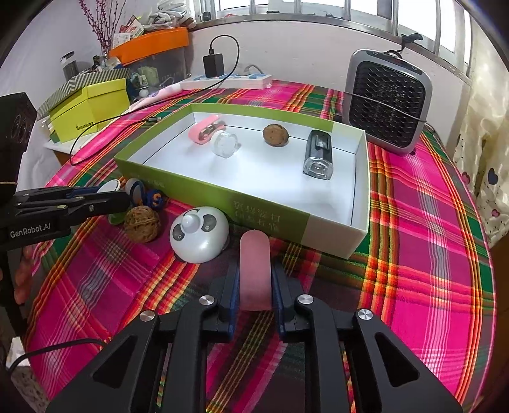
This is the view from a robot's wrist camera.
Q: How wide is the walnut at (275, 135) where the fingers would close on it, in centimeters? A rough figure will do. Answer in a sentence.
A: The true width of the walnut at (275, 135) is 3 cm.
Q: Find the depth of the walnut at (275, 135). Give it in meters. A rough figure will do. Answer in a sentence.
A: The z-distance from the camera to the walnut at (275, 135) is 0.20 m.
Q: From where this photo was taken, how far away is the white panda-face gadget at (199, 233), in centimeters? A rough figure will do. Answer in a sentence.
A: The estimated depth of the white panda-face gadget at (199, 233) from the camera is 12 cm.
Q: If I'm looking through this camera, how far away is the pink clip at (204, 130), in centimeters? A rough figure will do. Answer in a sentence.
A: In camera coordinates, the pink clip at (204, 130) has a depth of 22 cm.
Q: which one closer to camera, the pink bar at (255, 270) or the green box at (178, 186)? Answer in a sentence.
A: Between the pink bar at (255, 270) and the green box at (178, 186), the one closer to the camera is the pink bar.
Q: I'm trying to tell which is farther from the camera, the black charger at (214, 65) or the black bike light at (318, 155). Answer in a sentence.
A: From the camera's viewpoint, the farther of the black charger at (214, 65) and the black bike light at (318, 155) is the black charger.
